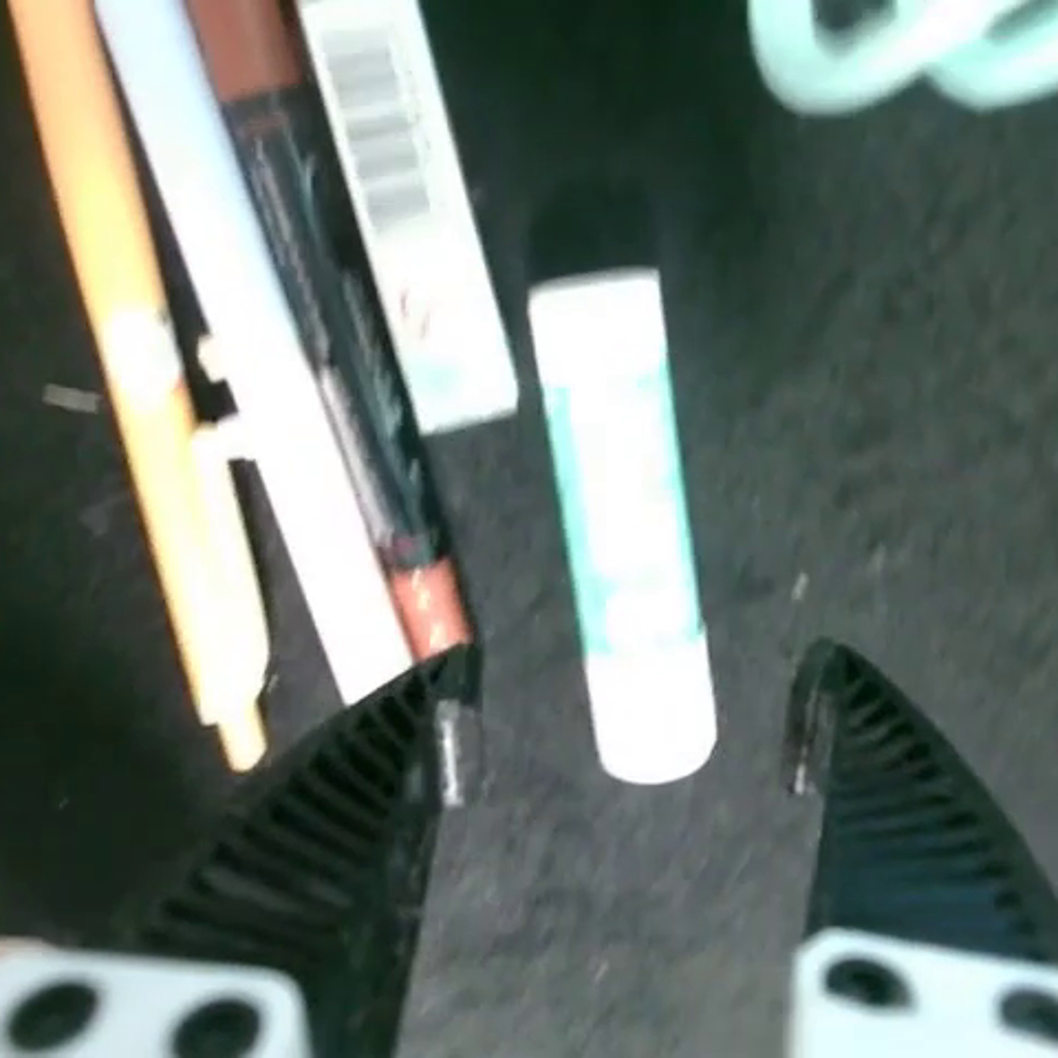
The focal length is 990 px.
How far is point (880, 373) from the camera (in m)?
0.174
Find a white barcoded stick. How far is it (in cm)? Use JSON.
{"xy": [408, 199], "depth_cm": 15.6}
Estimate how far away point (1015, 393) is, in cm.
17.7
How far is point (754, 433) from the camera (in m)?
0.175
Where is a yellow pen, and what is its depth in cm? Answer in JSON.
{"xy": [142, 375], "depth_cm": 15.9}
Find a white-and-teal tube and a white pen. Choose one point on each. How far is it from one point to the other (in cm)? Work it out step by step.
White-and-teal tube: pixel (624, 508), depth ≈ 16.5 cm
White pen: pixel (250, 375), depth ≈ 16.0 cm
Gap in the image plane ≈ 6.4 cm
Depth gap = 16.5 - 16.0 = 0.5 cm
Straight-line distance = √(gap in the image plane² + depth gap²) = √(6.4² + 0.5²) = 6.4 cm
